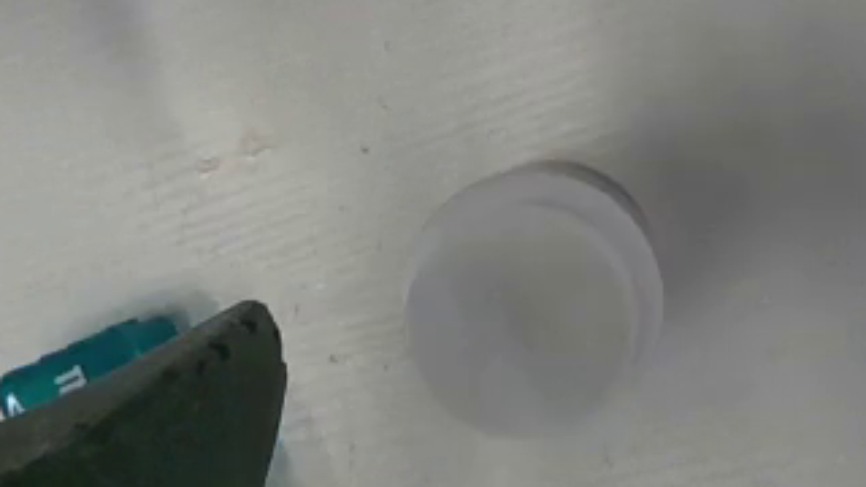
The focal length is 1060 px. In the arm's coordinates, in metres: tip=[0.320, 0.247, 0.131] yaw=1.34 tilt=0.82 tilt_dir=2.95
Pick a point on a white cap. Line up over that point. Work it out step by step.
White cap: pixel (537, 298)
Going straight down, the gripper lands at: (589, 295)
Error right in the picture ≈ -0.009 m
Error up in the picture ≈ -0.001 m
Picture right, in the arm's axes = (cos(yaw), sin(yaw)) = (cos(1.34), sin(1.34)) = (0.229, 0.973)
Picture up, in the arm's axes = (-sin(yaw), cos(yaw)) = (-0.973, 0.229)
Move = error right × picture right + error up × picture up = -0.009 × (0.229, 0.973) + (-0.001) × (-0.973, 0.229) = (-0.001, -0.009) m
New position = tip + move = (0.320, 0.247) + (-0.001, -0.009) = (0.319, 0.238) m
Length of the move = √((-0.001)² + (-0.009)²) = 0.009 m
Lined up before the move (within 0.02 m)? 0.009 < 0.02, so yes
